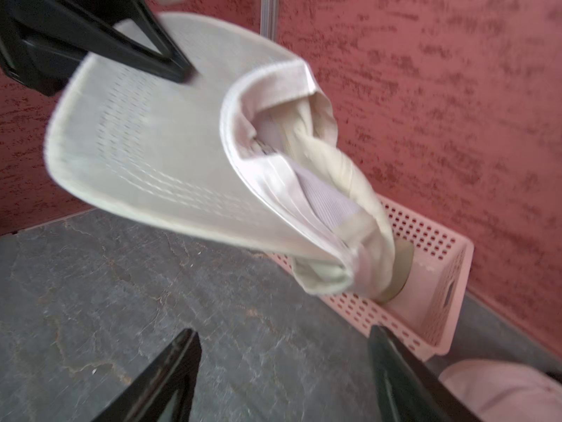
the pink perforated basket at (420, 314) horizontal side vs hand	Right.
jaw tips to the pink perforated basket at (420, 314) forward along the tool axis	23 centimetres.
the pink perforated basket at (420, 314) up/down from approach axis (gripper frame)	25 centimetres down.
